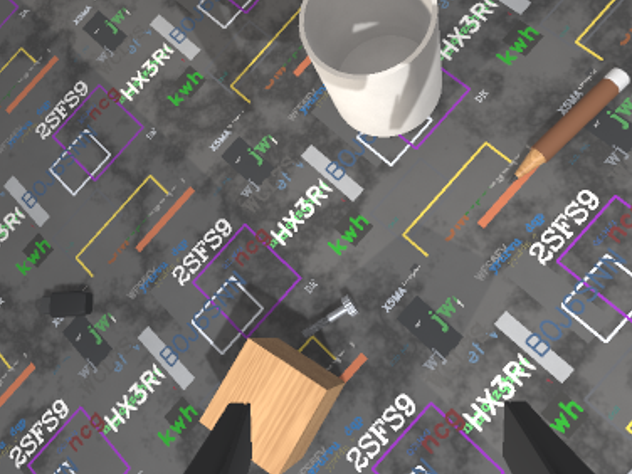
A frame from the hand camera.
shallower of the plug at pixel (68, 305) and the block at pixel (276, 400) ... the block
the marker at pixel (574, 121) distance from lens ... 36 cm
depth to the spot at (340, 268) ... 39 cm
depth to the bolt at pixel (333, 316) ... 38 cm
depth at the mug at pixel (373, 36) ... 41 cm
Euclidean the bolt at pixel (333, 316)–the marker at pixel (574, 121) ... 20 cm
